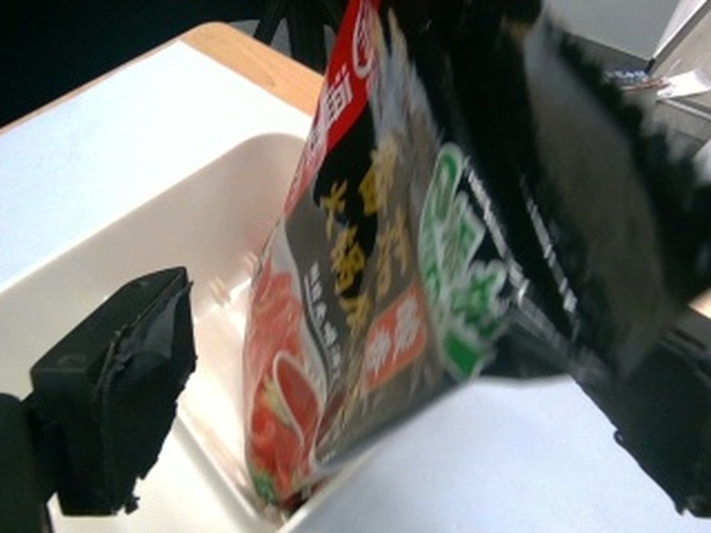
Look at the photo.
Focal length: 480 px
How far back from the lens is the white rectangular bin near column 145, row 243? 23.0 centimetres
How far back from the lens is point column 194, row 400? 24.7 centimetres
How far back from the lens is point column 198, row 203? 23.9 centimetres
